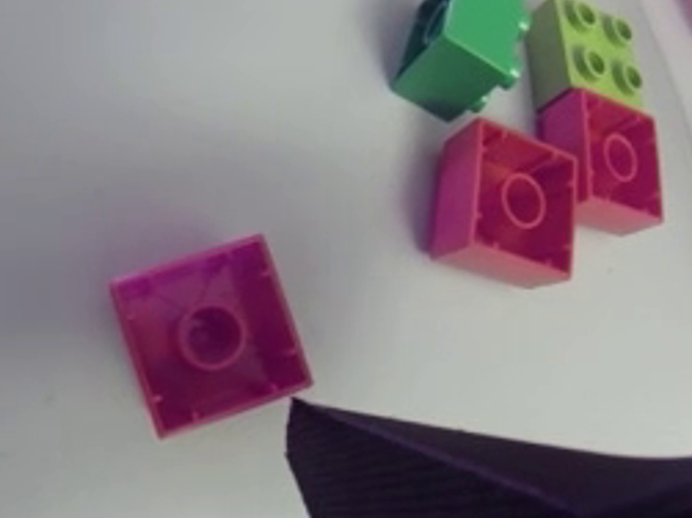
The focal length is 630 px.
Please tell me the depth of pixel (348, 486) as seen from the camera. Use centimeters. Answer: ~8.5 cm.
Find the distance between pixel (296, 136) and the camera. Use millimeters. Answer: ~154 mm.
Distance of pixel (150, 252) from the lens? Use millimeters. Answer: ~136 mm.
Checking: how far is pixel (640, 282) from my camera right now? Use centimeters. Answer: ~18.7 cm.
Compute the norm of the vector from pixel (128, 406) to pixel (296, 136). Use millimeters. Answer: ~76 mm.
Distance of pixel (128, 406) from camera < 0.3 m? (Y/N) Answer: Y.
